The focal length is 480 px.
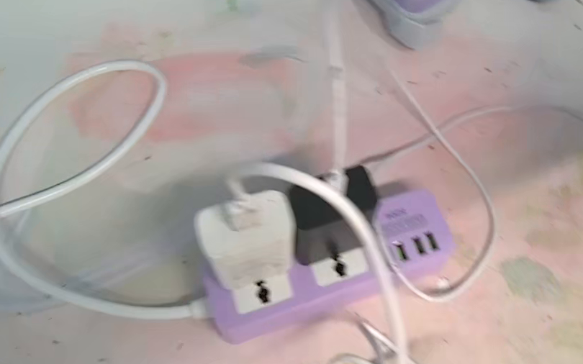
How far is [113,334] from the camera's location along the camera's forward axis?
309 millimetres

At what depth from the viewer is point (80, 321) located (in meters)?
0.313

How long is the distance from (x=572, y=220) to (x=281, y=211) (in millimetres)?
234

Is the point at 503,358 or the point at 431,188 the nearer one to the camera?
the point at 503,358

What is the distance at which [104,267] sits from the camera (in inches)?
12.88

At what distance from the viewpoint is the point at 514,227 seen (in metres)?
0.335

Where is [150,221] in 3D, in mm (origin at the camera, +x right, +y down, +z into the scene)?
(-91, 27, 341)

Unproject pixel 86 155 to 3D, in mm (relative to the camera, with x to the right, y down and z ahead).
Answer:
(-137, -15, 363)

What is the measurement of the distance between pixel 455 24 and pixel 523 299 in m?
0.233

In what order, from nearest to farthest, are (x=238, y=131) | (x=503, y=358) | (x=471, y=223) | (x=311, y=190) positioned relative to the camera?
(x=311, y=190) < (x=503, y=358) < (x=471, y=223) < (x=238, y=131)

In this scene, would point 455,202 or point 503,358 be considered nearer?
point 503,358

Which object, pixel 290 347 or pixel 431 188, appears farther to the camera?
pixel 431 188

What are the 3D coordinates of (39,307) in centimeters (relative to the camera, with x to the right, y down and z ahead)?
(-15.0, 7.4, 31.7)

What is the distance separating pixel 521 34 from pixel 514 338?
256mm

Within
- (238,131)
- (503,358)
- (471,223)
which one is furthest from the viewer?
(238,131)

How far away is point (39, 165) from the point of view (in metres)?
0.360

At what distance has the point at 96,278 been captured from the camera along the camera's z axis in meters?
0.325

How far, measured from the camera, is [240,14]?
421 mm

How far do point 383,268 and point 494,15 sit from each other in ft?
0.922

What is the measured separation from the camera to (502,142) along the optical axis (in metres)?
0.367

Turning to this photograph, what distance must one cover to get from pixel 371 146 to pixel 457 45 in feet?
0.414

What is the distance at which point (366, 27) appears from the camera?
1.368 ft

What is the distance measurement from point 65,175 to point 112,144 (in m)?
0.036
